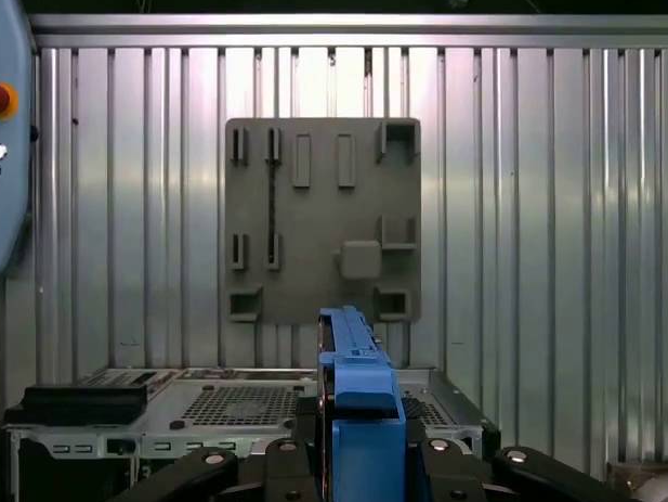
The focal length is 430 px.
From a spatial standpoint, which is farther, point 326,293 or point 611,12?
point 611,12

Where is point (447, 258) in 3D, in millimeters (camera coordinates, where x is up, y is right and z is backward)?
(-8, 123, -469)

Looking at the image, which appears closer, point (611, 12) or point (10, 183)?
point (10, 183)

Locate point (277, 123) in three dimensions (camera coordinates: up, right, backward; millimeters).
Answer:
(136, -60, -455)

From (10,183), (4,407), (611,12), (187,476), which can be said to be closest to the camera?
(187,476)

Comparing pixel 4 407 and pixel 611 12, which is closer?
pixel 4 407

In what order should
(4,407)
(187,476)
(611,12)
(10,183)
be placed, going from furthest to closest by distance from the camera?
(611,12) → (4,407) → (10,183) → (187,476)

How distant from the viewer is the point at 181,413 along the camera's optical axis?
32.7cm

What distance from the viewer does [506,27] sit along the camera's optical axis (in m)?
0.471

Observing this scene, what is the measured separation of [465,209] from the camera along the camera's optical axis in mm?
470

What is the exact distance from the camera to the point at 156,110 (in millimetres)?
462

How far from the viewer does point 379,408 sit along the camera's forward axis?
0.127 meters

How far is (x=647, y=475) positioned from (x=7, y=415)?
0.605 metres

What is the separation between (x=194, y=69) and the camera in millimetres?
462

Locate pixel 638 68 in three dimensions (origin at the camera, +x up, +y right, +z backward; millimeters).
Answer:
(202, 338, -478)

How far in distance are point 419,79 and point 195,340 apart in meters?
0.374

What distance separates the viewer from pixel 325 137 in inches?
17.92

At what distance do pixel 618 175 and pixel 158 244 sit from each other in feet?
1.674

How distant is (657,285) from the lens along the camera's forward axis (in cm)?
47.4

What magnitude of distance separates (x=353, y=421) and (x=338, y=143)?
36.4 centimetres

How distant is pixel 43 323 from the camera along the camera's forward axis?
18.08 inches

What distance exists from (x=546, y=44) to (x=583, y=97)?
7.0 centimetres

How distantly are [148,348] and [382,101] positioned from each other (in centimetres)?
37.0
